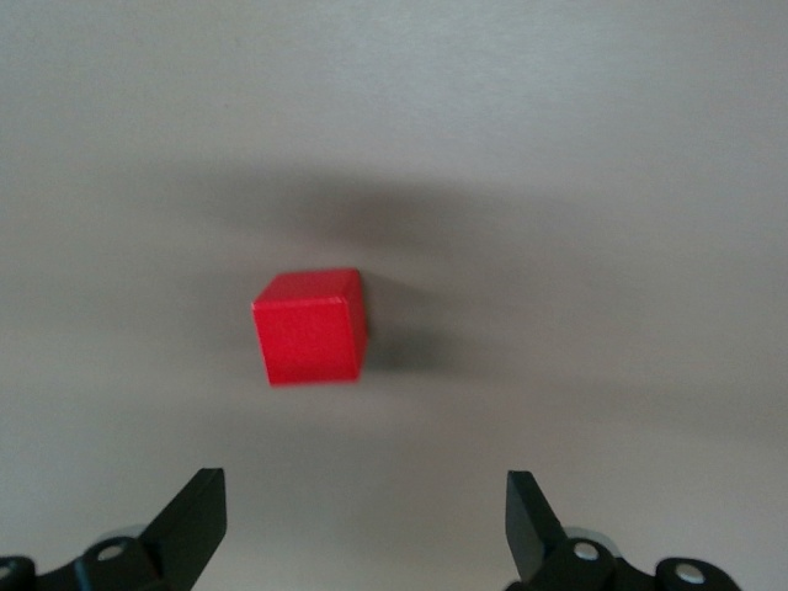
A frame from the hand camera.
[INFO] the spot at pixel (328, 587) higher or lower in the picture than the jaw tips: lower
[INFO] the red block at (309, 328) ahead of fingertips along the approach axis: 7.9cm
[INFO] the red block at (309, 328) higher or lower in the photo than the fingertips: higher
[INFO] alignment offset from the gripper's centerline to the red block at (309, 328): left 3.4cm, up 4.2cm
